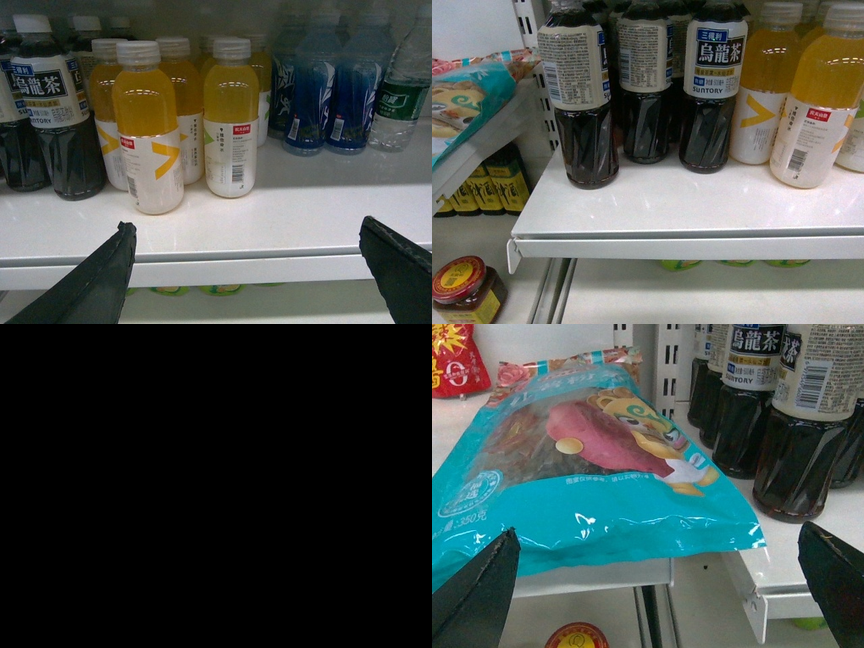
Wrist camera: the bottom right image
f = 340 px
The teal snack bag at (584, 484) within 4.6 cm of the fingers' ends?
no
